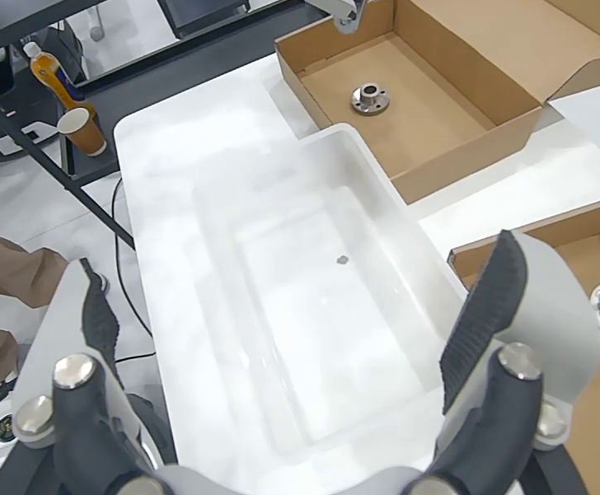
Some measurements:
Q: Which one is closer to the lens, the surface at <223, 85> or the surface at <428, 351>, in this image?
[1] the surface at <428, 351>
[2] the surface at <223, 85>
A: 1
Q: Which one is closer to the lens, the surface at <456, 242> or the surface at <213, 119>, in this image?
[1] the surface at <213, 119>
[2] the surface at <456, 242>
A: 2
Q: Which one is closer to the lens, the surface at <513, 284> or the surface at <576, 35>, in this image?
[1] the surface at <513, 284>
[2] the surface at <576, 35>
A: 1
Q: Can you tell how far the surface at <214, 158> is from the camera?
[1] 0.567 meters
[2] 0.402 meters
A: 1
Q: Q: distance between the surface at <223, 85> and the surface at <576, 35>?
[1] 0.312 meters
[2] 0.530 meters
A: 2
